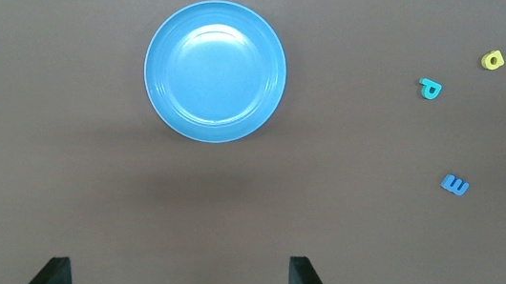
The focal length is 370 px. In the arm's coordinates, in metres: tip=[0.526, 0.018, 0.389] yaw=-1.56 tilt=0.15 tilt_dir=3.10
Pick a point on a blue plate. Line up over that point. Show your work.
Blue plate: at (215, 71)
Going straight down, the gripper lands at: (199, 104)
Offset right in the picture ≈ 0.024 m
Offset up in the picture ≈ 0.047 m
Picture right, in the arm's axes = (cos(yaw), sin(yaw)) = (cos(-1.56), sin(-1.56)) = (0.011, -1.000)
Picture up, in the arm's axes = (-sin(yaw), cos(yaw)) = (1.000, 0.011)
Move = offset right × picture right + offset up × picture up = 0.024 × (0.011, -1.000) + 0.047 × (1.000, 0.011) = (0.047, -0.023) m
New position = tip + move = (0.526, 0.018) + (0.047, -0.023) = (0.573, -0.005) m
Distance to move = √(0.047² + (-0.023)²) = 0.052 m
Lined up before moving (within 0.02 m)? 0.052 ≥ 0.02, so no
